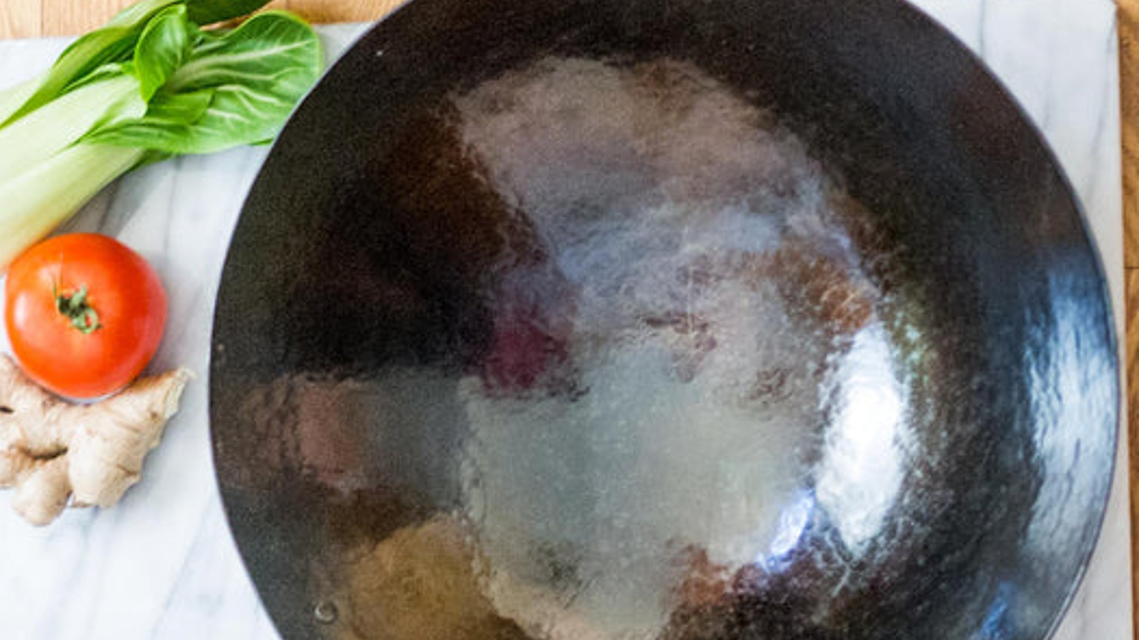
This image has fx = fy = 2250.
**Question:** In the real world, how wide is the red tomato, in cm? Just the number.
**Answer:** 7

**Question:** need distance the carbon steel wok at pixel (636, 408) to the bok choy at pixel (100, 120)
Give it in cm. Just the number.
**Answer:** 25

